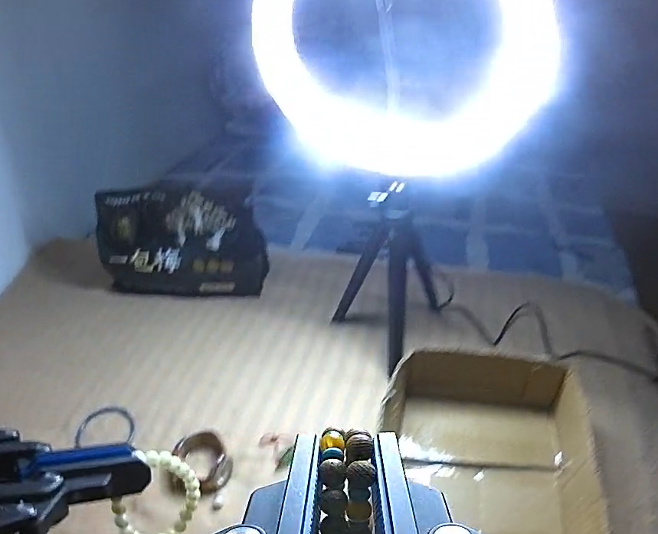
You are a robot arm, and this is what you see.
Is it more than 2 m from the camera to point (107, 110)?
Options: No | Yes
No
distance from camera to point (350, 234)?
Options: 0.172 m | 0.777 m | 0.365 m
0.777 m
Estimate the distance between the camera and point (553, 21).
Options: 0.293 m | 0.203 m | 0.097 m | 0.140 m
0.293 m
Point (256, 13) — depth?
Options: 0.545 m | 0.771 m | 0.386 m
0.386 m
What is the distance between the camera and point (526, 126)?
Options: 0.229 m | 0.149 m | 0.546 m | 0.354 m
0.354 m
